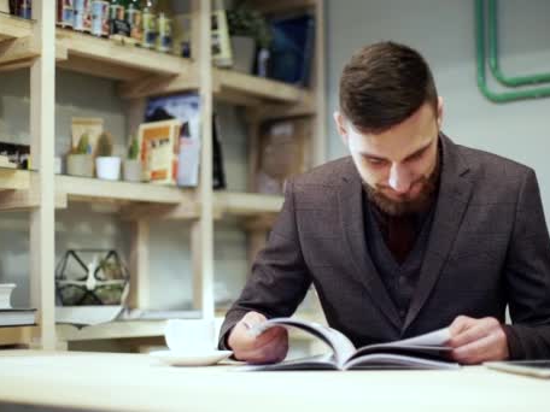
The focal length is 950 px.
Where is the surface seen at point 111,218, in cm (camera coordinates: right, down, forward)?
(-55, 4, 321)

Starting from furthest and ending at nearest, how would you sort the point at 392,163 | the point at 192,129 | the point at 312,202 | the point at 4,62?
the point at 192,129, the point at 4,62, the point at 312,202, the point at 392,163

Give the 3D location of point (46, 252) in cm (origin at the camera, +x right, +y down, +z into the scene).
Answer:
(-60, 12, 252)

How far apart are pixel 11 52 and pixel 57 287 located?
0.71m

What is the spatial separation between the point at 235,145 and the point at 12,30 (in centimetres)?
137

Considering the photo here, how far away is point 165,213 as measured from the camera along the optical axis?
312 centimetres

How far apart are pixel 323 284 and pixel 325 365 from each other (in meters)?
0.54

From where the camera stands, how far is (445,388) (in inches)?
44.0

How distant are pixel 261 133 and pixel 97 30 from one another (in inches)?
43.0

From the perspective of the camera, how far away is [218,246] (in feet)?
12.0

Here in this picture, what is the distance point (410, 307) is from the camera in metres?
1.80

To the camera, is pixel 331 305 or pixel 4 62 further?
pixel 4 62

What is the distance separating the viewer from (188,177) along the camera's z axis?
121 inches

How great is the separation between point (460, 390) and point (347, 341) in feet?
1.36

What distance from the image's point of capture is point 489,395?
1045mm

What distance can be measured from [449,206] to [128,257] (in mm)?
1674

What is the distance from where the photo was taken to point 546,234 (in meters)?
1.80

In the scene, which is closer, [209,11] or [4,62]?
[4,62]

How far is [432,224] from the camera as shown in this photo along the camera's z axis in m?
1.80

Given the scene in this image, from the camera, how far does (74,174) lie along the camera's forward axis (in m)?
2.83

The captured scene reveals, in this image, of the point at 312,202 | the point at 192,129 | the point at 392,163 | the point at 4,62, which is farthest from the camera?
the point at 192,129

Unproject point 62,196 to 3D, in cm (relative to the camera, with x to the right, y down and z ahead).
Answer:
(-57, -2, 259)

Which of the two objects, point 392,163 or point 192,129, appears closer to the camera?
point 392,163
